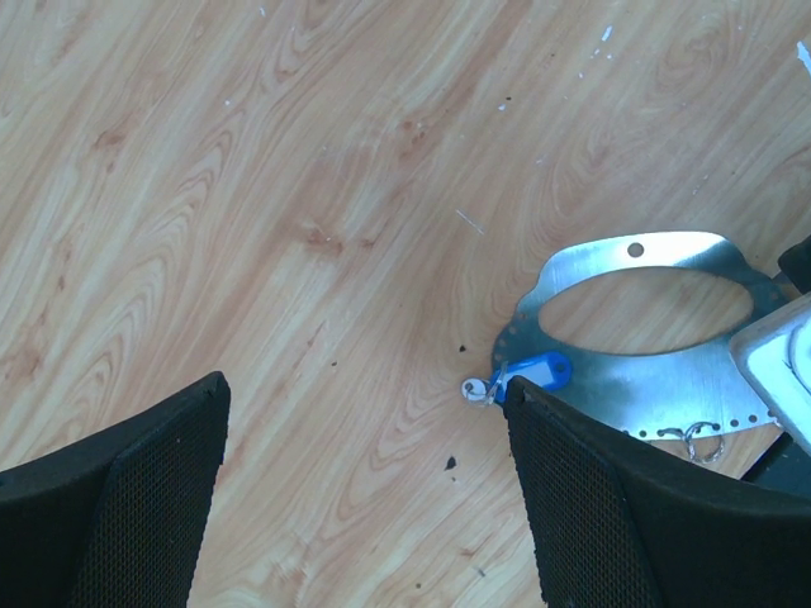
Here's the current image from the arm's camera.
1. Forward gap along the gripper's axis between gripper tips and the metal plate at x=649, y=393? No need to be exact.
Still 0.09 meters.
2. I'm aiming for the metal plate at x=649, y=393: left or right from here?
It's right for the metal plate at x=649, y=393.
